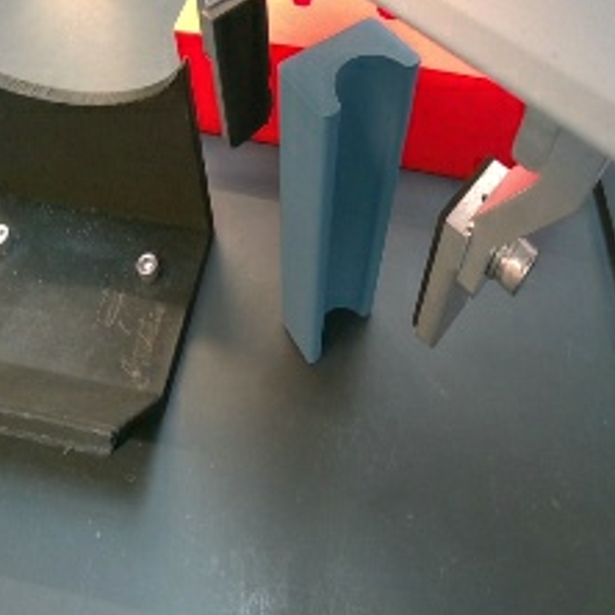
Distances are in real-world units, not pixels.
point-to-point distance point column 186, row 234–point column 439, row 200 ... 5.4 inches.
point-to-point distance point column 444, row 422–point column 234, row 439 ... 3.5 inches.
point-to-point distance point column 101, row 524–point column 145, row 391 ... 1.6 inches.
